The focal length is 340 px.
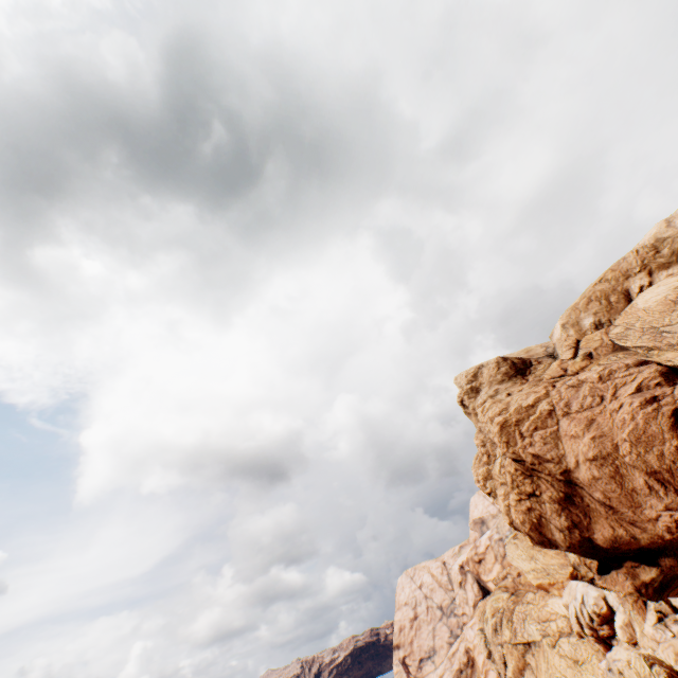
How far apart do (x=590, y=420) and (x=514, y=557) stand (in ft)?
232

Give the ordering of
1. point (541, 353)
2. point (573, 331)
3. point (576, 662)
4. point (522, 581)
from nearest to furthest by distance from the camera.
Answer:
point (573, 331)
point (541, 353)
point (576, 662)
point (522, 581)

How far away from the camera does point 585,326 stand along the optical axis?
113 feet

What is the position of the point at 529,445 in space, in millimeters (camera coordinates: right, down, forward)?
(15329, 8583, 27328)

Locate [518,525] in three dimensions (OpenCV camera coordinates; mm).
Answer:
(15295, 15926, 28875)

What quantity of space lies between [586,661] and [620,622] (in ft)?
50.8

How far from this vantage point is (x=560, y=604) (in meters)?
66.4

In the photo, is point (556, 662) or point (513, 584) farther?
point (513, 584)

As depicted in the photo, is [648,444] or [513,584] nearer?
[648,444]

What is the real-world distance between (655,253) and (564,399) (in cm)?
1744

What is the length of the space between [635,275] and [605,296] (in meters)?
2.75

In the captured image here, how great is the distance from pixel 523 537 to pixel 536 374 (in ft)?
182

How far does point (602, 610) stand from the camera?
5456 centimetres

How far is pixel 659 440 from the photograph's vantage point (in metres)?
20.6

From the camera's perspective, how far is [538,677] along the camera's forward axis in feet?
202

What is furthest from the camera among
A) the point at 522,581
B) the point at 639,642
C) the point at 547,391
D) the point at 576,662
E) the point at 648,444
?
the point at 522,581

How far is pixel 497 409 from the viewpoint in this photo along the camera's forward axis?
34.5 metres

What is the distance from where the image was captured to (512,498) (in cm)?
2917

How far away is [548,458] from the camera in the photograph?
2606cm

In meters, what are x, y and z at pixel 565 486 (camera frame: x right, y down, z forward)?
(17.11, 11.18, 25.64)

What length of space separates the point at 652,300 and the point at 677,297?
1.95m

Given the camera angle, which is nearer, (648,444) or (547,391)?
(648,444)

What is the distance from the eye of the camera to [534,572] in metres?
70.9
